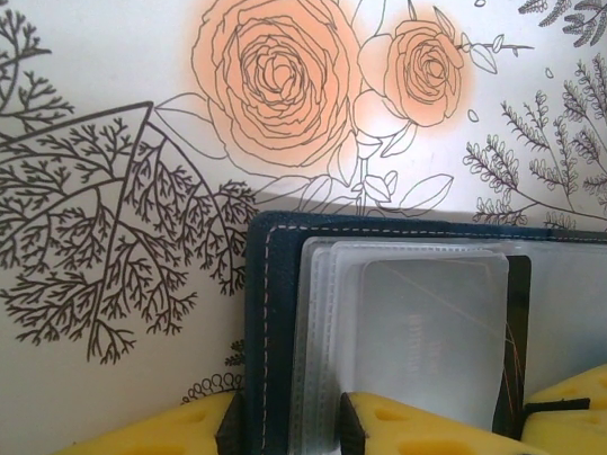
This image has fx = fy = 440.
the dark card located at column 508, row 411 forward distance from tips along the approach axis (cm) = 2.2
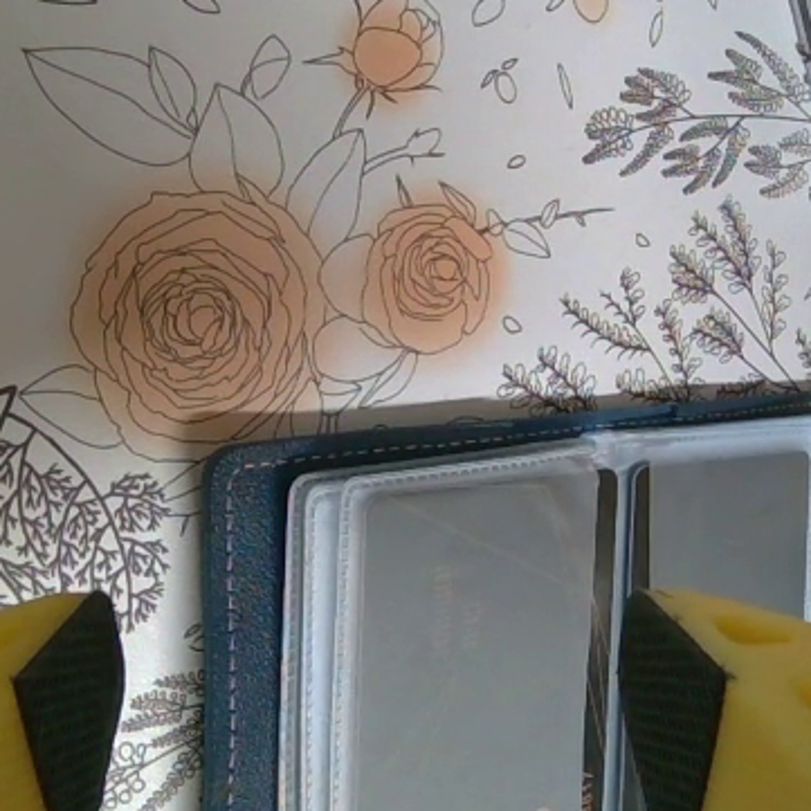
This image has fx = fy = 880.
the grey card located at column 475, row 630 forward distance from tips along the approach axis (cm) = 3.8
